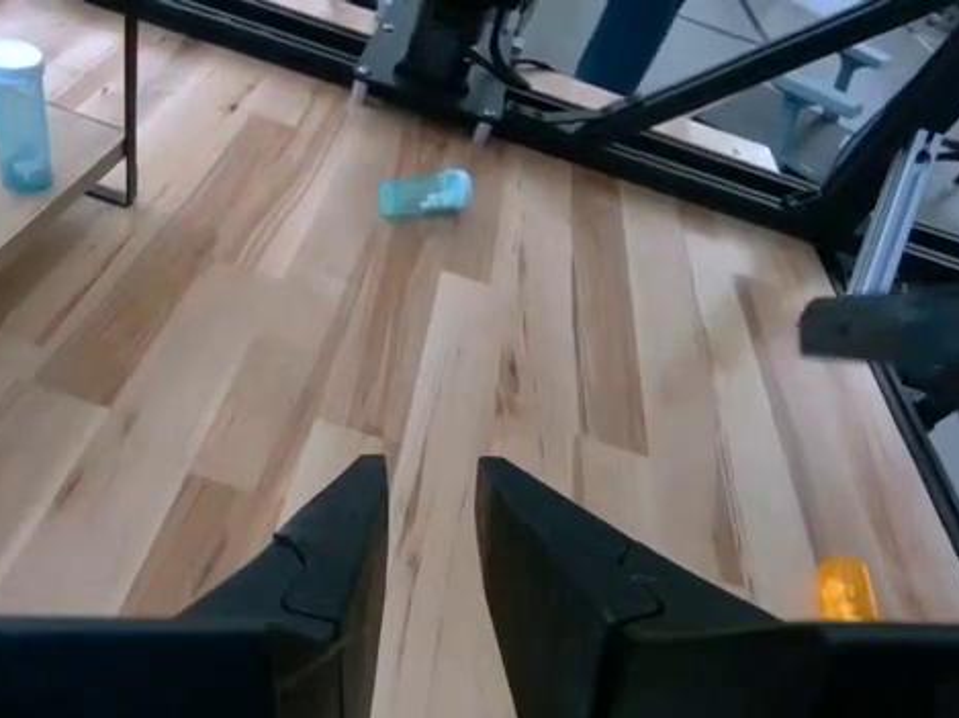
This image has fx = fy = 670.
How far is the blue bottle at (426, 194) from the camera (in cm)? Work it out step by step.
Real span ~ 6.4 cm
Endpoints: (378, 201), (471, 188)
Span in the image = sqrt((471 - 378)**2 + (201 - 188)**2) = 94 px
Depth = focal length * real span / span in the image = 670 * 6.4 / 94 = 45.6 cm
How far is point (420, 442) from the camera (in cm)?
32.4
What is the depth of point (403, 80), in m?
0.538
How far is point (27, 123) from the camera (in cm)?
28.8
